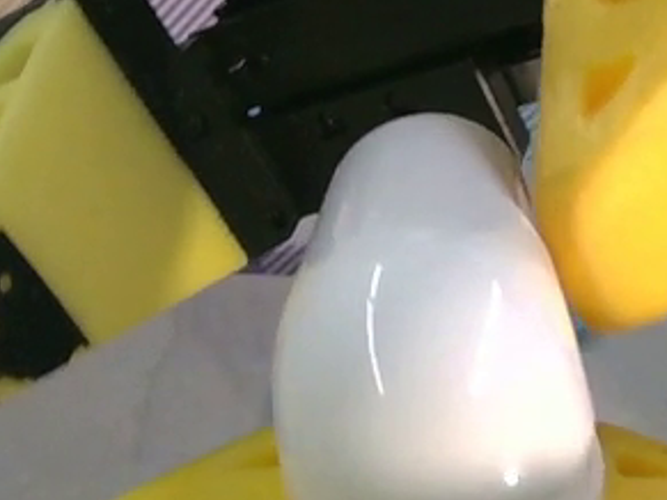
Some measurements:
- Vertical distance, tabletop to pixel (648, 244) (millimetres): 339
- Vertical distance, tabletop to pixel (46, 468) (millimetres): 0
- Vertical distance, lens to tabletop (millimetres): 374
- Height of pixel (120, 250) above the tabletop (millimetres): 303
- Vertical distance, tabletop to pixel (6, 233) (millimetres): 314
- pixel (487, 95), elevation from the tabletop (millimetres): 321
